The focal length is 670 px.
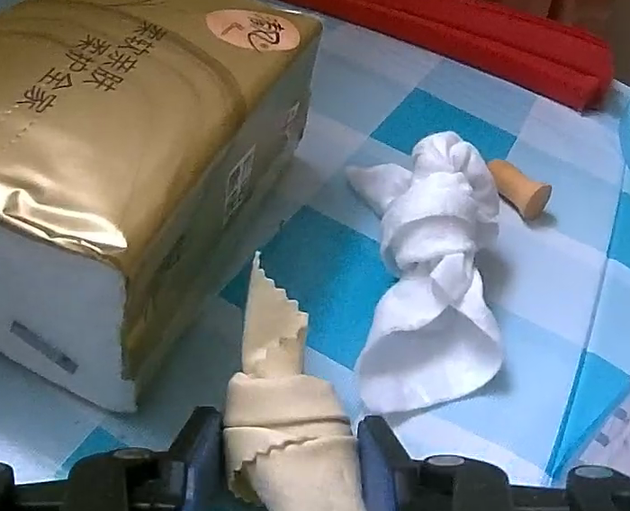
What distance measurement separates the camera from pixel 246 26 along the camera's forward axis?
196 millimetres

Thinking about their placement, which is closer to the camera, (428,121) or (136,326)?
(136,326)

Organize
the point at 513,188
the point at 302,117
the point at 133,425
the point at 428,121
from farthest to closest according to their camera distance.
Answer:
the point at 428,121, the point at 513,188, the point at 302,117, the point at 133,425

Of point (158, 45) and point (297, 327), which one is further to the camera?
point (158, 45)

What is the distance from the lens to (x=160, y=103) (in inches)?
6.27

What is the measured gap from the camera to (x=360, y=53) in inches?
12.79

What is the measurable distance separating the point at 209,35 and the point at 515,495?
0.491 feet

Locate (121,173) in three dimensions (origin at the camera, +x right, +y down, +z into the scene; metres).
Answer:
(-0.042, -0.018, 0.140)

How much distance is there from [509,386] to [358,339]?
0.160 feet

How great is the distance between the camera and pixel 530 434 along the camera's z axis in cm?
18.4

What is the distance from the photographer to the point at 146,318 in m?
0.15

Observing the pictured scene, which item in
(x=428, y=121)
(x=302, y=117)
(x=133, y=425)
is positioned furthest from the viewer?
(x=428, y=121)

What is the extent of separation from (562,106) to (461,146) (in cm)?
16.1

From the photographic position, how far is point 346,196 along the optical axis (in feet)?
0.80

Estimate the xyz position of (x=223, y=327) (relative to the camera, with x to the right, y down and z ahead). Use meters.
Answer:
(-0.026, 0.021, 0.190)

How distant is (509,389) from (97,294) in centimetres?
12.6

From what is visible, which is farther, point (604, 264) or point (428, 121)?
point (428, 121)

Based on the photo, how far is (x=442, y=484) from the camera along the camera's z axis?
103 mm

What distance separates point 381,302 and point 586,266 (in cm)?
9.7

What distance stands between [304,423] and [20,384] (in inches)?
3.12

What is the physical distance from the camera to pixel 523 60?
1.091ft

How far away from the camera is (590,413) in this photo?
0.19 metres

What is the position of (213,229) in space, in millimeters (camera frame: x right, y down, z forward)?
(-26, -7, 174)
